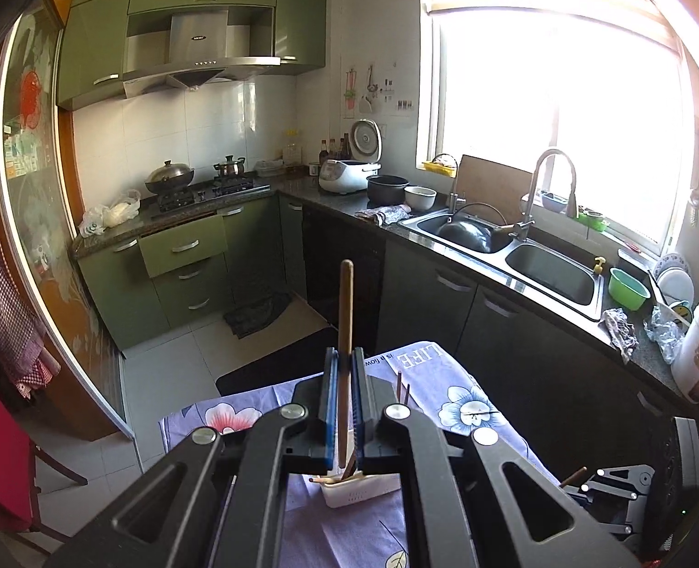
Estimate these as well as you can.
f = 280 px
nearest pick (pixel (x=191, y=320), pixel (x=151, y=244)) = Pixel (x=151, y=244)
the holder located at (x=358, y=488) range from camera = 0.27 m
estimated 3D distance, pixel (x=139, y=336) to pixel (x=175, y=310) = 0.31 m
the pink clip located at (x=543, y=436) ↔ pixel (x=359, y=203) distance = No pink clip in view
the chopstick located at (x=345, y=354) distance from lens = 0.12 m
